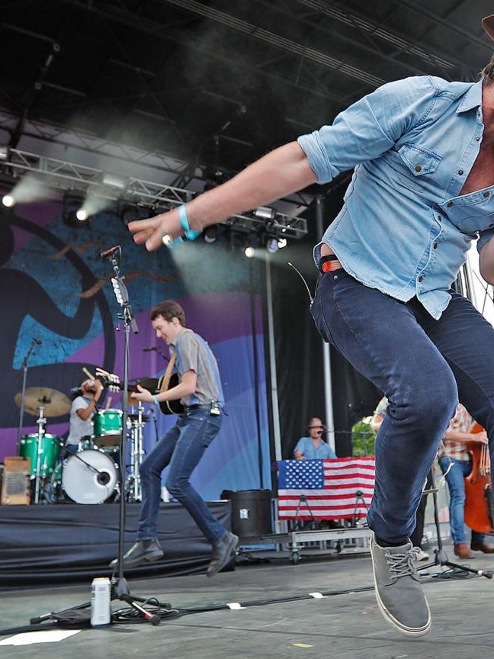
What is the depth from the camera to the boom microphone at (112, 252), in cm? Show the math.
Edges: (100, 253), (121, 253)
True span across the line of sight ≈ 11.6 cm
Span in pixels = 121 - 100 = 21 px
Focal length ≈ 630 px
Depth = focal length · true span / span in pixels = 630 · 11.6 / 21 = 348.0 cm
